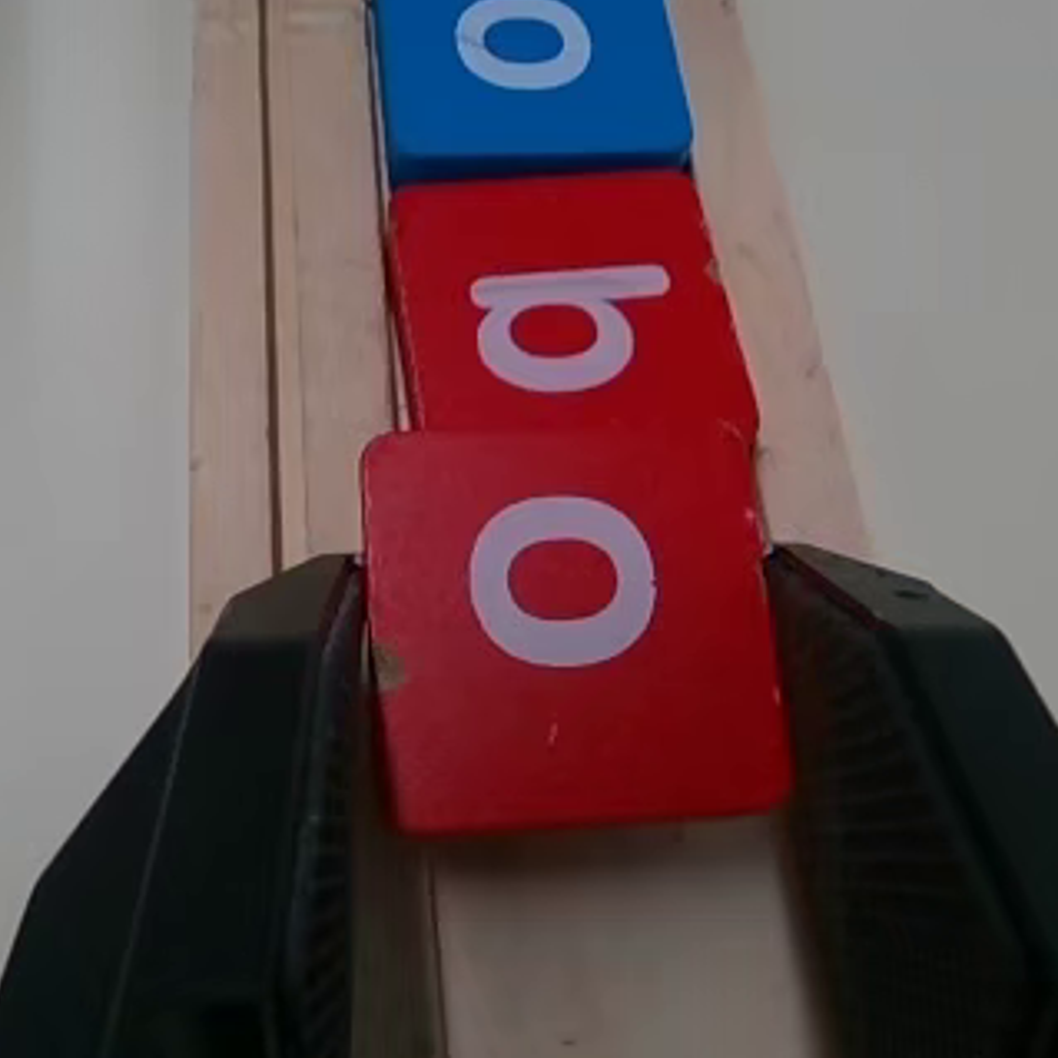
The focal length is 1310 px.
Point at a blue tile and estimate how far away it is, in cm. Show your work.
Position in the image: (529, 58)
Edges: (378, 62), (673, 41)
Size in the image = √((673 − 378)² + (62 − 41)²) = 296 px
Real size ≈ 3.1 cm
Depth = focal length × real size ÷ size in the image = 1310 × 3.1 ÷ 296 = 13.7 cm
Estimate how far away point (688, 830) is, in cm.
10.5
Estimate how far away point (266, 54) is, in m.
0.140
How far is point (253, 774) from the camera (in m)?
0.070
